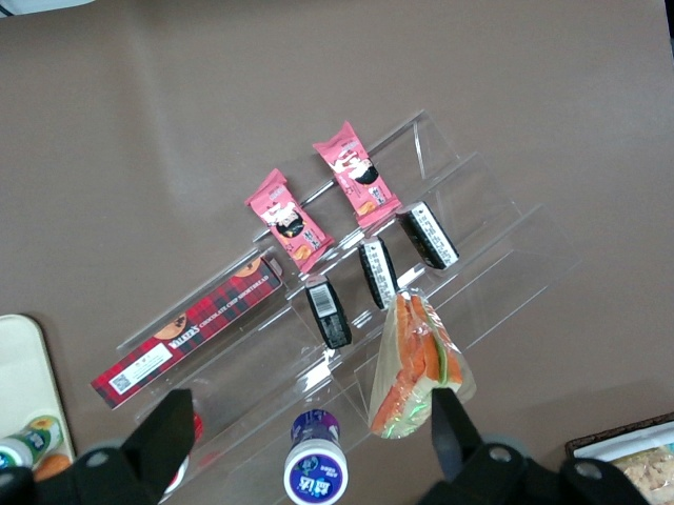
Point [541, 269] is 0 centimeters above the work surface.
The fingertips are 41 centimeters off the work surface.
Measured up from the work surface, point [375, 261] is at 14 centimeters.
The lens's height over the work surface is 56 centimeters.
